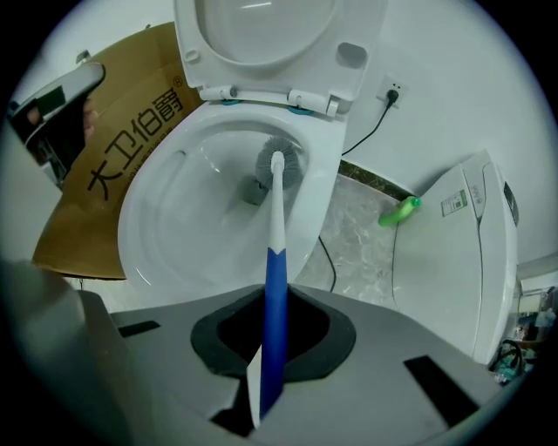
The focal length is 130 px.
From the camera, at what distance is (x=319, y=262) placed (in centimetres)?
48.4

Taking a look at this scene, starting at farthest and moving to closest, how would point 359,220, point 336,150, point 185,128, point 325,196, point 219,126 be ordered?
point 359,220
point 219,126
point 185,128
point 336,150
point 325,196

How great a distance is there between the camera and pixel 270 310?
0.279ft

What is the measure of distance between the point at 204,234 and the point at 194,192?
0.339 feet

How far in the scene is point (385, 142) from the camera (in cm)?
36.9

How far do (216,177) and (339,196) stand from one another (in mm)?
524

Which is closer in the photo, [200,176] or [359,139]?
[200,176]

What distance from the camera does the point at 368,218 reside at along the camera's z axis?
551 mm

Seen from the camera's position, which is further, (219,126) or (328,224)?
(328,224)

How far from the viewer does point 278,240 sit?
0.379 feet

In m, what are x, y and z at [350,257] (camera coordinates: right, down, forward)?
(0.292, 0.151, 0.490)

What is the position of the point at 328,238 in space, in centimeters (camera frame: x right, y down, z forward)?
(19.9, 7.2, 51.7)

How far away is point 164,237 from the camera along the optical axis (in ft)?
0.669

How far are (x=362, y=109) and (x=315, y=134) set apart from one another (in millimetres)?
329

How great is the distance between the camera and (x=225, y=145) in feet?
0.939

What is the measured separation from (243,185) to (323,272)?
16.54 inches

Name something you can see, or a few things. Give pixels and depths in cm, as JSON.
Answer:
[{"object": "toilet brush handle", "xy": [275, 261], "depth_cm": 10.6}]

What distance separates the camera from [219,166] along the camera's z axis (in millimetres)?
302
